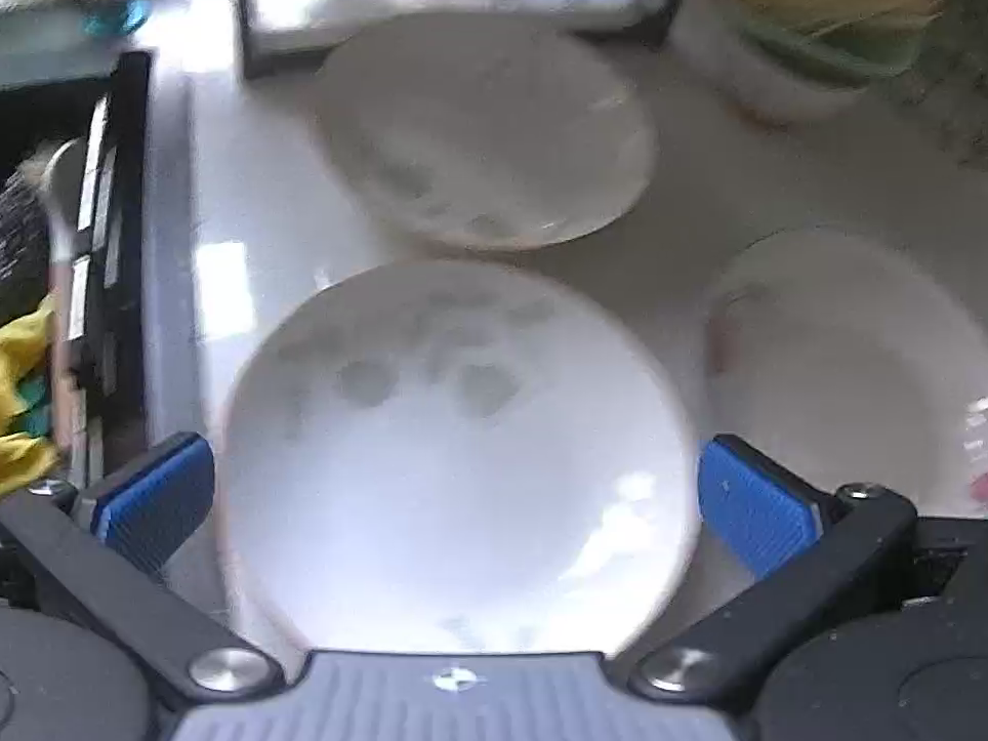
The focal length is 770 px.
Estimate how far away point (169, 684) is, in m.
0.057
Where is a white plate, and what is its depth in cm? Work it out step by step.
Location: (479, 130)
Endpoints: (320, 131), (653, 131)
Span in the image = 653 - 320 = 333 px
Real span: about 18.0 cm
Distance from the camera = focal length * real span / span in the image = 770 * 18.0 / 333 = 41.6 cm
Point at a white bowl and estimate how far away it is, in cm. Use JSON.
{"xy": [844, 362], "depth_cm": 37.2}
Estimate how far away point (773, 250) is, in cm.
37.5
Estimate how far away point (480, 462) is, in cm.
32.1
